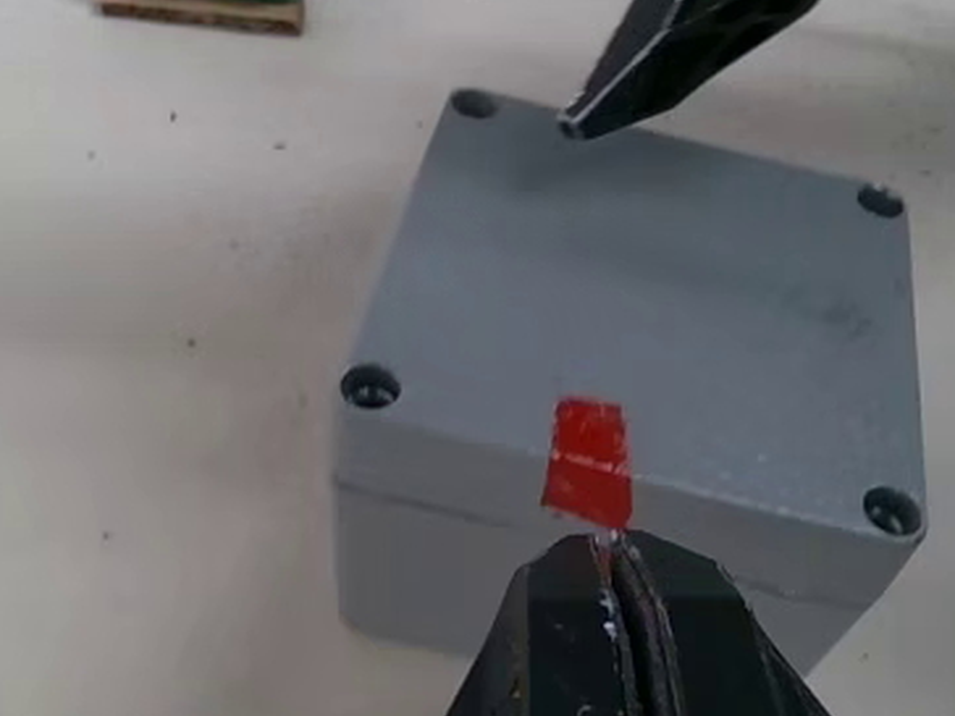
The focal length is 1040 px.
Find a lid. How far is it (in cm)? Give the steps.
Position in the image: (678, 329)
Edge pixels: (382, 281), (920, 413)
Apparent size = √((920 - 382)² + (413 - 281)²) = 554 px
Actual size ≈ 7.4 cm
Depth = focal length · actual size / apparent size = 1040 · 7.4 / 554 = 13.9 cm
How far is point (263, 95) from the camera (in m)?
0.243
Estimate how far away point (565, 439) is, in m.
0.127
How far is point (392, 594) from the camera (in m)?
0.155
